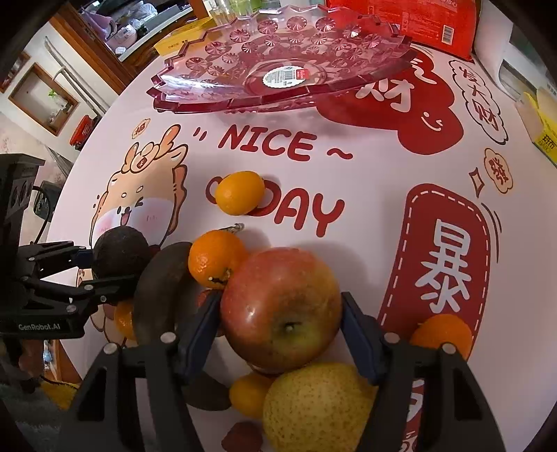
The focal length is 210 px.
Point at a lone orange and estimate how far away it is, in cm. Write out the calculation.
Position in the image: (240, 193)
Edge pixels: (218, 206), (263, 179)
Size in the image = √((263 − 218)² + (206 − 179)²) = 52 px
Actual size ≈ 3.7 cm
Depth = focal length × actual size / size in the image = 210 × 3.7 / 52 = 14.9 cm
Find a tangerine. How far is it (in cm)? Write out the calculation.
Position in the image: (216, 259)
Edge pixels: (196, 281), (233, 233)
Size in the image = √((233 − 196)² + (281 − 233)²) = 61 px
Actual size ≈ 3.8 cm
Depth = focal length × actual size / size in the image = 210 × 3.8 / 61 = 13.1 cm
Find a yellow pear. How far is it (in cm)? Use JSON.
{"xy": [316, 407], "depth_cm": 6.7}
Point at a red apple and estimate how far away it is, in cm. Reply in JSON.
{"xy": [282, 309], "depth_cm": 8.7}
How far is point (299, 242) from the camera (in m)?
0.148
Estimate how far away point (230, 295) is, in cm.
9.6
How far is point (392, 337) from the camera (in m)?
0.073
